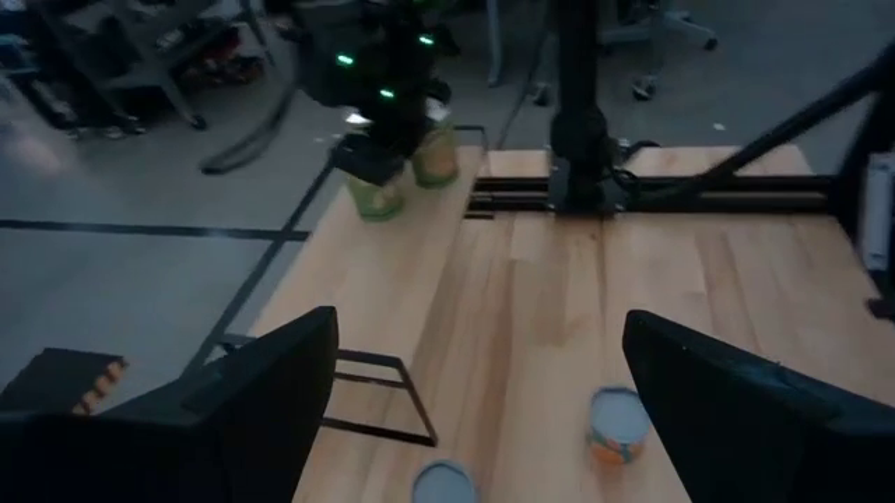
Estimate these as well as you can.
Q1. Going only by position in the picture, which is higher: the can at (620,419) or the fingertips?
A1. the fingertips

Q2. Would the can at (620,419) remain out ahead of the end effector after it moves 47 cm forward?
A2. no

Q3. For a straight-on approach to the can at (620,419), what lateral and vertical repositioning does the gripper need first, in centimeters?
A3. right: 16.4 cm, down: 26.2 cm

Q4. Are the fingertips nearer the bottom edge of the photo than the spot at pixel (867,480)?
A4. no

